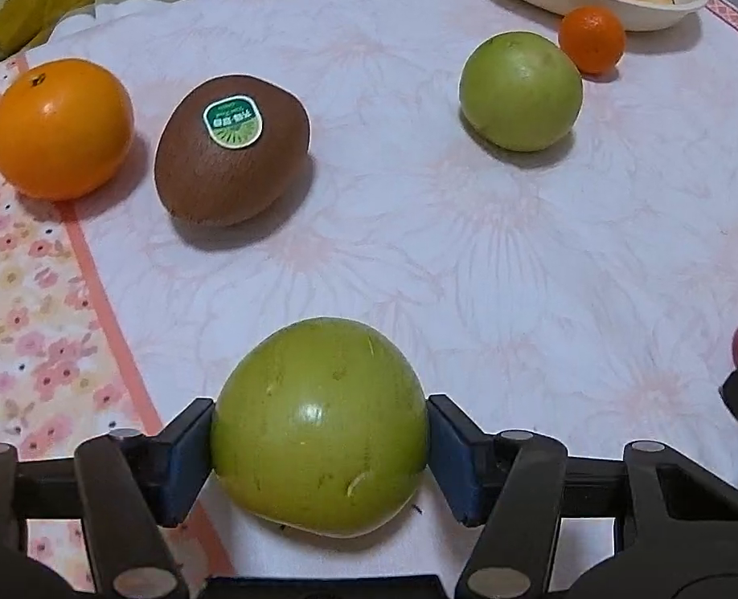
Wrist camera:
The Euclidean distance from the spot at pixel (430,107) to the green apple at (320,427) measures 18.3 cm.
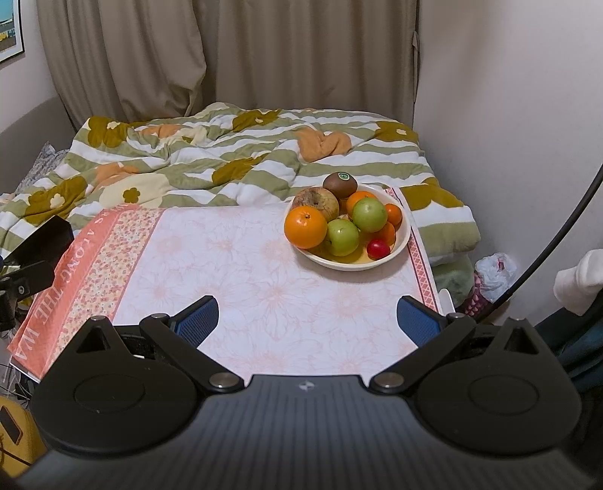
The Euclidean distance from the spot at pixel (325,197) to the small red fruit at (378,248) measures 11.1 cm.
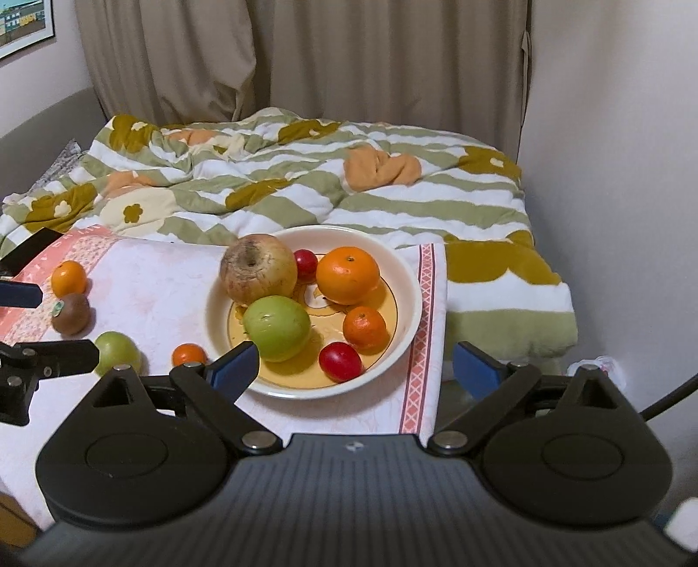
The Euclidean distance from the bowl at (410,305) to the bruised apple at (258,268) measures 13.6 cm.
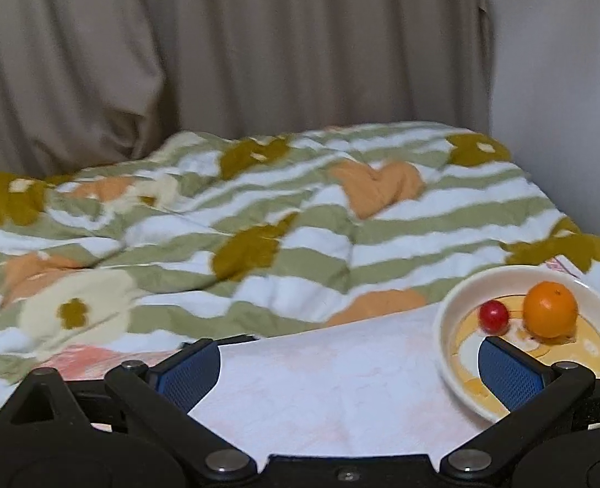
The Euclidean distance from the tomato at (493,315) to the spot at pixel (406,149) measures 81.3 cm.
